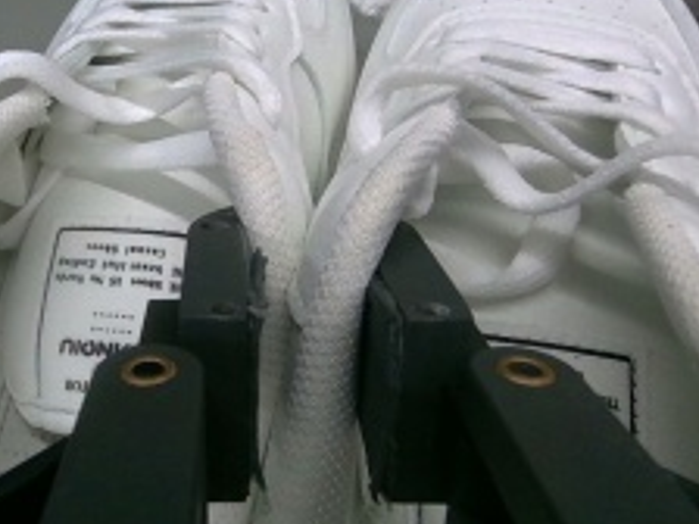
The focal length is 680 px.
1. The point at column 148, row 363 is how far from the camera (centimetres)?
6.9 centimetres
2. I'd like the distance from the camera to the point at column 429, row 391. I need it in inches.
3.2 inches
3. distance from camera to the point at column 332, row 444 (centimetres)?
9.2 centimetres
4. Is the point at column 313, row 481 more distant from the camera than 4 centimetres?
Yep
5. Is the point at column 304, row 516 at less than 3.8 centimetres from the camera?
Nope
